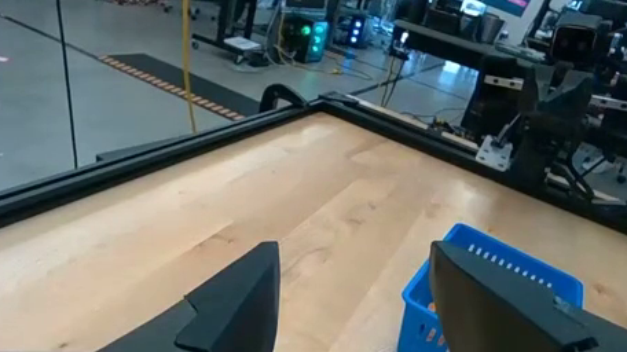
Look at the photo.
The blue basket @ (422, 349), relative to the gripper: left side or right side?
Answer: right
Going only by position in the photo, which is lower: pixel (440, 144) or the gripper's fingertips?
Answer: the gripper's fingertips
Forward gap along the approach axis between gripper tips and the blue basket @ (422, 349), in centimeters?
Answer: 14.9 cm
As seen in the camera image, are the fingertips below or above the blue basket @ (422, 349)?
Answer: above
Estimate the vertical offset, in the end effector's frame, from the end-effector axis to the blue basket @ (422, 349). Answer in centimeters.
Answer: 14.7 cm down
